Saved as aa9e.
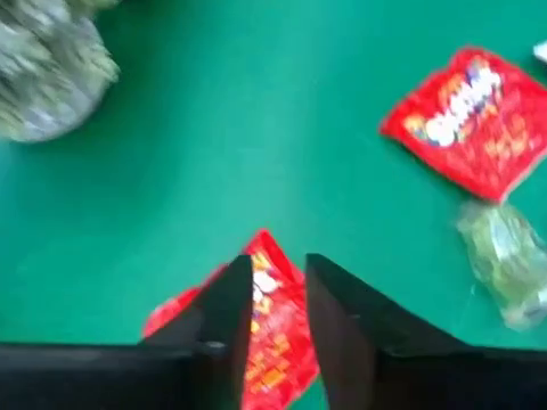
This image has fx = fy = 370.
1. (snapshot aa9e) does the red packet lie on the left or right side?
right
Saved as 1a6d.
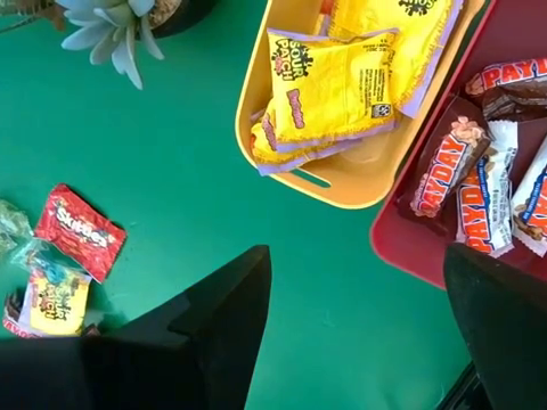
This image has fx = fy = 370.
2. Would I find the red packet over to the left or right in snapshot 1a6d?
left
